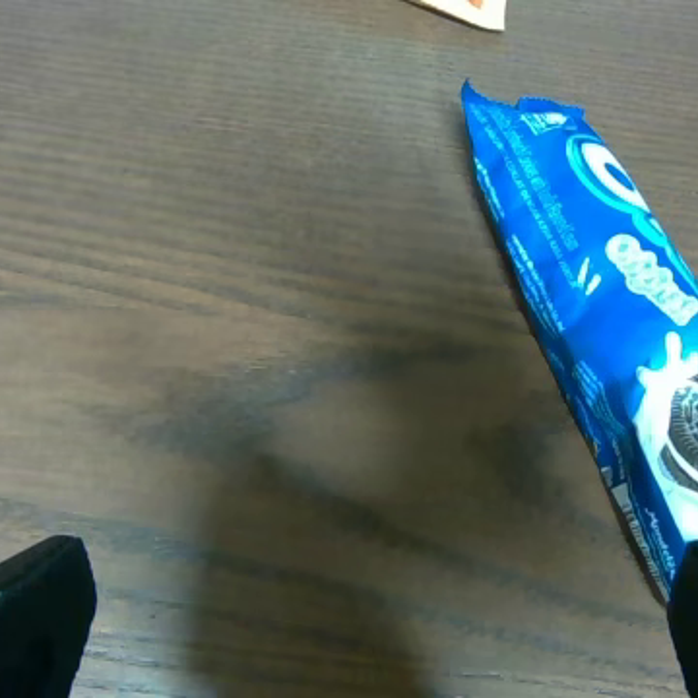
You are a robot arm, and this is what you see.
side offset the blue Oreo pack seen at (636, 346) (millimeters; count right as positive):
71
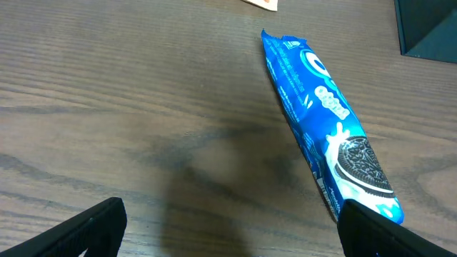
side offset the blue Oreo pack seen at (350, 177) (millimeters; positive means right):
82
